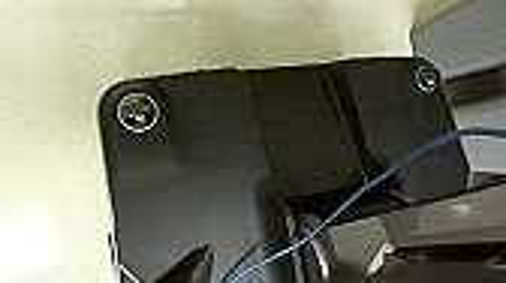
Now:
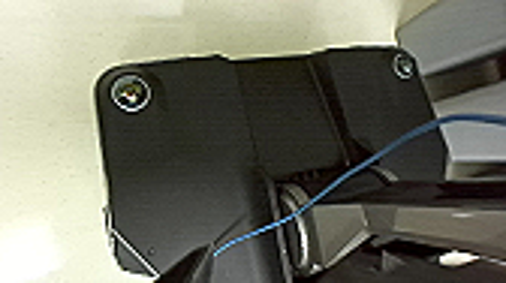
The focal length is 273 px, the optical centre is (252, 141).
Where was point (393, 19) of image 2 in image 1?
[407, 22]
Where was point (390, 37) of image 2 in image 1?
[404, 40]
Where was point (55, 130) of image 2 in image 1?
[55, 139]
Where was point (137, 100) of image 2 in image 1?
[145, 121]
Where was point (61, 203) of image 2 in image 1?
[62, 215]
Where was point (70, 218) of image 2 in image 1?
[72, 231]
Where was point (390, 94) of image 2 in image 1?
[411, 108]
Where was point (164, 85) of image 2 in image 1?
[173, 103]
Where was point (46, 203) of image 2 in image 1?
[46, 215]
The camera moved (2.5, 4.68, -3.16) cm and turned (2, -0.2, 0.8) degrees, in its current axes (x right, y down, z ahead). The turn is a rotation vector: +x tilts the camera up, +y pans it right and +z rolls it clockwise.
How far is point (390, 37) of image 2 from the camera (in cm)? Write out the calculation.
Match in image 1: (404, 40)
Lens distortion: small
With the camera's turn undone = (404, 40) rotated by (-2, 0.2, -0.8) degrees = (402, 48)
Parallax in x = 402 - 390 = 12 px
Pixels from centre = 402 - 252 = 150 px
Depth = (focal length * move right - pixels from centre * move ahead) / parallax = (273 * 2.5 - 150 * (-3.16)) / 12 = (682.5 - (-474)) / 12 = 1156.5 / 12 = 96.4 cm
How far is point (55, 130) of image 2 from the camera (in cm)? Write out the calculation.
Match in image 1: (55, 139)
Lens distortion: small
With the camera's turn undone = (55, 139) rotated by (-2, 0.2, -0.8) degrees = (56, 151)
Parallax in y = 151 - 130 = 21 px
Pixels from centre = 151 - 141 = 10 px
Depth = (focal length * move down - pixels from centre * move ahead) / parallax = (273 * 4.68 - 10 * (-3.16)) / 21 = (1277.64 - (-31.6)) / 21 = 1309.24 / 21 = 62.3 cm
